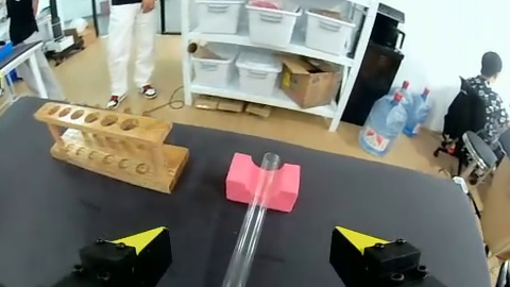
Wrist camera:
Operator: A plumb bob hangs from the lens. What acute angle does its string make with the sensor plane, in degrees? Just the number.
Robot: 43
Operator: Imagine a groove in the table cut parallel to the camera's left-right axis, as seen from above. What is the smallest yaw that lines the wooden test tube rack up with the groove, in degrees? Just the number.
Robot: 8
